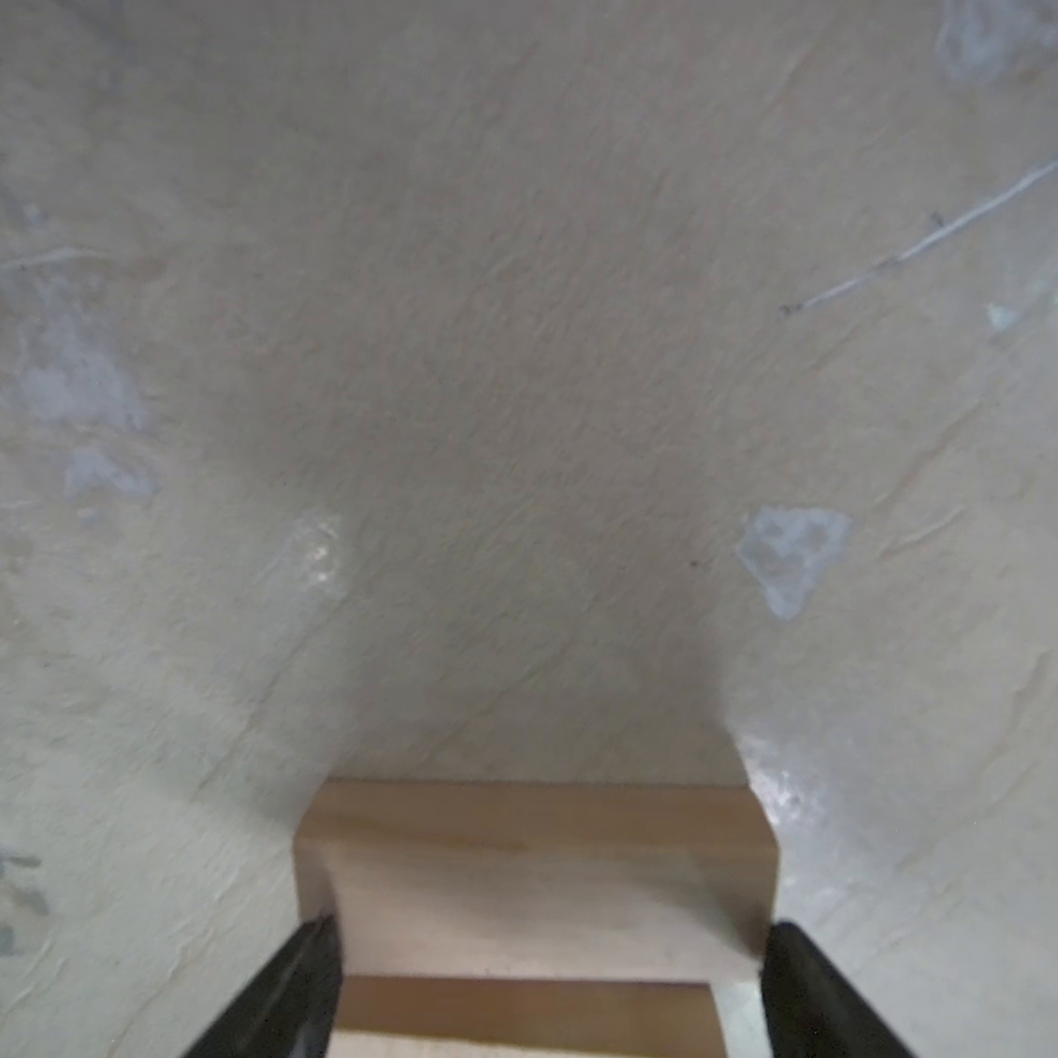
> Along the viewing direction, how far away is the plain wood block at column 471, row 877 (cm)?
Approx. 9.9 centimeters
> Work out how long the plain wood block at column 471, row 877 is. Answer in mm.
Approx. 74 millimeters
